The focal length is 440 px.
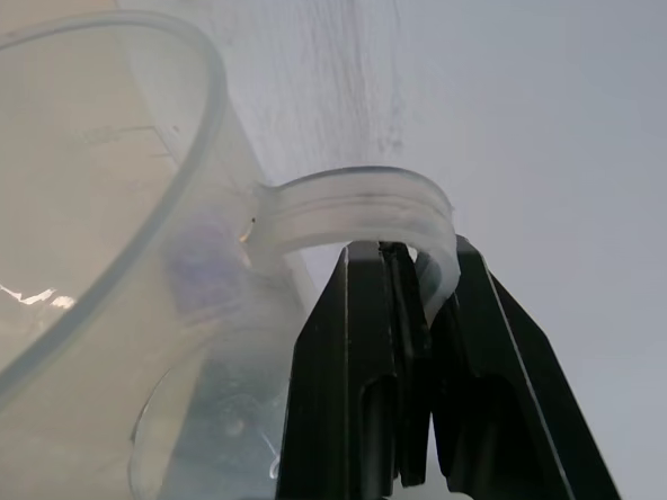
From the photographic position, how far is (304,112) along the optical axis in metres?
0.48

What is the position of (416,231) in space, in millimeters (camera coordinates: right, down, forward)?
(13, -3, 70)

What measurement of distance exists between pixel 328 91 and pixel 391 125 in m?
0.08

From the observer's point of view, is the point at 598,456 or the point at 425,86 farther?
the point at 425,86

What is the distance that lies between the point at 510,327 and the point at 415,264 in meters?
0.02

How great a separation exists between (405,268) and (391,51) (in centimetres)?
42.4

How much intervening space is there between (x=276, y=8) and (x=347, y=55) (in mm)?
84

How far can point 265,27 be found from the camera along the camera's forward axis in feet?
1.48

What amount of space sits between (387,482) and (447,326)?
0.03 meters

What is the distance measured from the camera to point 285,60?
461 millimetres

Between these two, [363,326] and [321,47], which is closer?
[363,326]

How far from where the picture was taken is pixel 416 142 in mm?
466

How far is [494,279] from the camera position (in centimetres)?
7.1

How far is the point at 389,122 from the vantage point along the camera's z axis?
0.47 meters

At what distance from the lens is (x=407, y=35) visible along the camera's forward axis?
0.43m

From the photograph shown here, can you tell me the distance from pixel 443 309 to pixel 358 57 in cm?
43.9

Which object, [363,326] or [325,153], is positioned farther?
[325,153]

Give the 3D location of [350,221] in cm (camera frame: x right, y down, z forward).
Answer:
(0.3, -0.5, 7.0)

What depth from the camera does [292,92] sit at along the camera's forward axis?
47.1cm

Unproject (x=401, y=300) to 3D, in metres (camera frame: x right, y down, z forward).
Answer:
(0.010, 0.008, 0.068)

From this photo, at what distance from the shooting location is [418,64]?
43.7 centimetres
